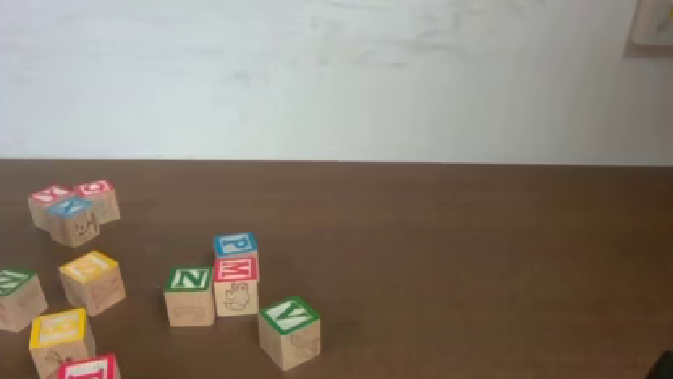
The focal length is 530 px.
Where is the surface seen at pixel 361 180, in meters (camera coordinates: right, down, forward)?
(0.028, -0.009, 0.588)

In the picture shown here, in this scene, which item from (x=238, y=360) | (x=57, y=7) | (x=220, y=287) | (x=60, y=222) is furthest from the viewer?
(x=57, y=7)

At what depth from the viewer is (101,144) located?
24.47 inches

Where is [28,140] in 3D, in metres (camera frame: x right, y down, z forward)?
(-0.363, -0.058, 0.617)

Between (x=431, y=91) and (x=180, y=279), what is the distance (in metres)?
0.363

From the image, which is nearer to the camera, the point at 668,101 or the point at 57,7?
the point at 57,7

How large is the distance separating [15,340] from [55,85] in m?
0.342

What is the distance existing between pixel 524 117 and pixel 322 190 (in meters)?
0.253

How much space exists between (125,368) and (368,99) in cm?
39.0

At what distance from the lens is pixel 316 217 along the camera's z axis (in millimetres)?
508

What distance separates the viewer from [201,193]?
1.803 feet

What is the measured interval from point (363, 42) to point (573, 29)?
226 mm

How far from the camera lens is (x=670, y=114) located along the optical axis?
61.9cm

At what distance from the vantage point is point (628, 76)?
59.8cm

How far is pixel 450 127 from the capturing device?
0.618m

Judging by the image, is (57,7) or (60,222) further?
(57,7)

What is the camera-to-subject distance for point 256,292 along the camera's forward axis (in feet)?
1.222

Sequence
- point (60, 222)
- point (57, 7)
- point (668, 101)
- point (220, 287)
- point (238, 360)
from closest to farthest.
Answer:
point (238, 360)
point (220, 287)
point (60, 222)
point (57, 7)
point (668, 101)

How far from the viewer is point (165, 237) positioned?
469 mm

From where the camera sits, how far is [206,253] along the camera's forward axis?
1.462ft

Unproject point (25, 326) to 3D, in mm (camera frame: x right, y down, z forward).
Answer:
(-217, 95, 356)

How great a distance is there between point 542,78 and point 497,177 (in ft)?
0.393

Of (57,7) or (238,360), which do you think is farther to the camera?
(57,7)
